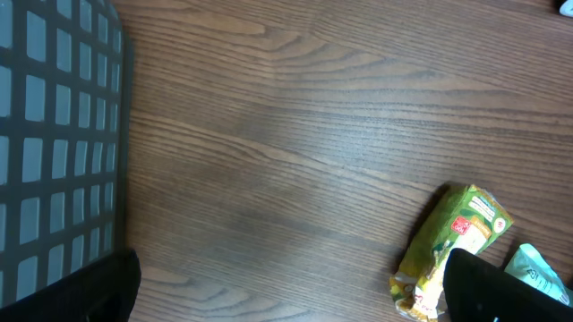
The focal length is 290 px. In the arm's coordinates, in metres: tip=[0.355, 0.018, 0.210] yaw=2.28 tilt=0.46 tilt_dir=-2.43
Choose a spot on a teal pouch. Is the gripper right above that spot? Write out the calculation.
Teal pouch: at (528, 267)
Where the gripper would land: (287, 194)
Offset right in the image ≈ 0.250 m
Offset up in the image ≈ -0.073 m
Image right, in the arm's axes = (cos(yaw), sin(yaw)) = (cos(2.28), sin(2.28)) = (-0.651, 0.759)
Image up, in the arm's axes = (-sin(yaw), cos(yaw)) = (-0.759, -0.651)
Move = offset right × image right + offset up × image up = 0.250 × (-0.651, 0.759) + (-0.073) × (-0.759, -0.651) = (-0.107, 0.237) m
Goal = tip + move = (0.355, 0.018) + (-0.107, 0.237) = (0.248, 0.255) m
Length of the move = √((-0.107)² + 0.237²) = 0.260 m
Lined up (within 0.02 m)? 0.260 ≥ 0.02, so no
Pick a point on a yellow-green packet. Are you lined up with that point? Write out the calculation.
Yellow-green packet: at (468, 220)
Where the gripper would land: (287, 194)
Offset right in the image ≈ 0.167 m
Offset up in the image ≈ -0.018 m
Image right, in the arm's axes = (cos(yaw), sin(yaw)) = (cos(2.28), sin(2.28)) = (-0.651, 0.759)
Image up, in the arm's axes = (-sin(yaw), cos(yaw)) = (-0.759, -0.651)
Move = offset right × image right + offset up × image up = 0.167 × (-0.651, 0.759) + (-0.018) × (-0.759, -0.651) = (-0.095, 0.138) m
Goal = tip + move = (0.355, 0.018) + (-0.095, 0.138) = (0.260, 0.156) m
Length of the move = √((-0.095)² + 0.138²) = 0.168 m
Lined up (within 0.02 m)? 0.168 ≥ 0.02, so no
